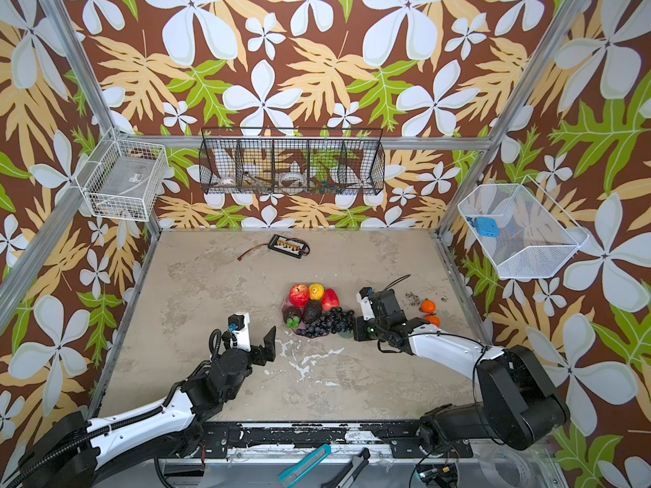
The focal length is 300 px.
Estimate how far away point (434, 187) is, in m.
1.11
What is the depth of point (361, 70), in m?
0.80
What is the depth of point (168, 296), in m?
1.03
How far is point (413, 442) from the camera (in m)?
0.75
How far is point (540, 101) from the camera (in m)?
0.79
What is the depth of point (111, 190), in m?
0.84
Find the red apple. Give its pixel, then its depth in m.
(299, 295), 0.943 m
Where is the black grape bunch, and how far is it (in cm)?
(318, 328), 90.4 cm
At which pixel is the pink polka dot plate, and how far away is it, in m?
(293, 329), 0.926 m
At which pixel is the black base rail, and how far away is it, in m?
(211, 440), 0.755 m
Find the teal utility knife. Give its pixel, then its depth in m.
(299, 468), 0.716 m
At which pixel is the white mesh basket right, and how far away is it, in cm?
(536, 237), 79.4 cm
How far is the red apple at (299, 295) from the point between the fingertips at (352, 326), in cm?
18.8
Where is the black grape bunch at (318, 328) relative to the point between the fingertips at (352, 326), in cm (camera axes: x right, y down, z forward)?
-10.6, 0.2, -2.1
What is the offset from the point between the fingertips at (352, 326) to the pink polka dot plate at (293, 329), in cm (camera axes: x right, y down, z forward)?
-18.3, 1.0, 0.1
